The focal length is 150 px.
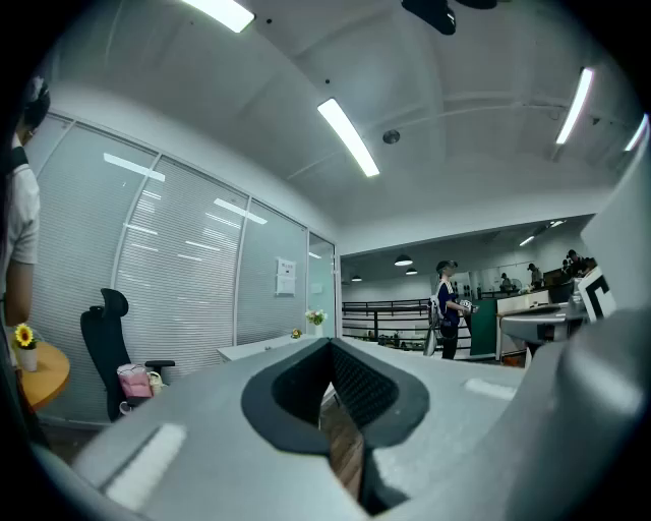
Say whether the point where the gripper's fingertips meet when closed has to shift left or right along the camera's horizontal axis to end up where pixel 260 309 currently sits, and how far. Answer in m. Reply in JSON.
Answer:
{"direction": "left", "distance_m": 0.750}

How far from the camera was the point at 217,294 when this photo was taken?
1.221 meters

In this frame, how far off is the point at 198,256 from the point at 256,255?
2.047ft

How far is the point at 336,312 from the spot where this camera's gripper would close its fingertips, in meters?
2.991

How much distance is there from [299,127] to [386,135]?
119.1 centimetres

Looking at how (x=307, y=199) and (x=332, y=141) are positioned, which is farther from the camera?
(x=307, y=199)

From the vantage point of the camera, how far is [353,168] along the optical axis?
96.71 inches

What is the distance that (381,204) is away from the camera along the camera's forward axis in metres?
2.959

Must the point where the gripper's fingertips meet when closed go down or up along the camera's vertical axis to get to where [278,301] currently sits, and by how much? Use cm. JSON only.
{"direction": "down", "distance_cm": 42.2}

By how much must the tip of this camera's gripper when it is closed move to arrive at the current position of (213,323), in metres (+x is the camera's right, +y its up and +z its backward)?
(-1.035, -0.485, -1.031)

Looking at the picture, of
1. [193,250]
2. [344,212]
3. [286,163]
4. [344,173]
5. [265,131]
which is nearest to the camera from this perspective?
[193,250]

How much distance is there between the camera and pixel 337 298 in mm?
3022

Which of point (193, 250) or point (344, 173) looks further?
point (344, 173)

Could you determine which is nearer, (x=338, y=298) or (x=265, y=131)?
(x=265, y=131)

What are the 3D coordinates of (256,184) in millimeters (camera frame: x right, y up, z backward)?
(-892, 996, -1715)

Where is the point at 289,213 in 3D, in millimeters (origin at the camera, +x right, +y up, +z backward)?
(-562, 742, -2167)

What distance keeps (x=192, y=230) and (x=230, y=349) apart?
106.9 cm

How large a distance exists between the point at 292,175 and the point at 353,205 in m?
1.643

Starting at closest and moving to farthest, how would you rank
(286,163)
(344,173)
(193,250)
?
(193,250), (286,163), (344,173)

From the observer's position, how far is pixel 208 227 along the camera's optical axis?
3.977 ft

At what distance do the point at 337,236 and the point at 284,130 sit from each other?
7.264 feet

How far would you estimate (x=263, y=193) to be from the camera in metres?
1.808

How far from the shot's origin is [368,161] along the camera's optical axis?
1.651m

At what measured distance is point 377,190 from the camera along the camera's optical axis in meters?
3.025

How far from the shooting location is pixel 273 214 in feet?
6.276

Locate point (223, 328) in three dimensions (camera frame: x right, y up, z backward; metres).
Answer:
(-0.972, -0.607, -1.210)

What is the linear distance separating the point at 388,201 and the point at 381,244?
0.919 metres
